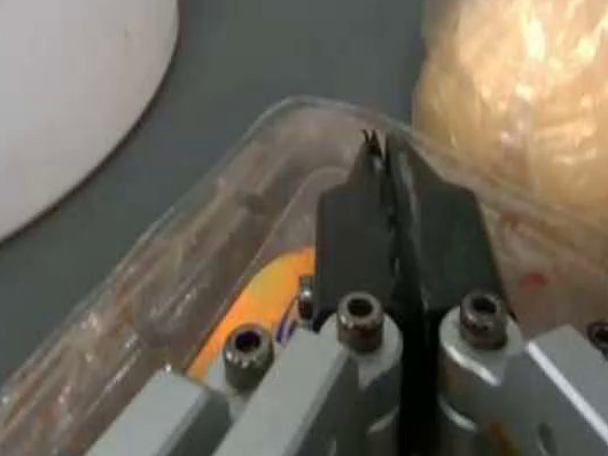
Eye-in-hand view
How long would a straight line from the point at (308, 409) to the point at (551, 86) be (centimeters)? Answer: 9.8 cm.
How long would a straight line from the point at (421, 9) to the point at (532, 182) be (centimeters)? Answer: 11.6 cm.
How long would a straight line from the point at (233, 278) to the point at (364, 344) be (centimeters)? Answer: 7.9 cm.
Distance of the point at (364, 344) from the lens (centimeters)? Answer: 9.2 cm.
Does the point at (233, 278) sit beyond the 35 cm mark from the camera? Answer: No.
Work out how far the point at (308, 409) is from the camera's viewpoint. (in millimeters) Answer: 75 mm.
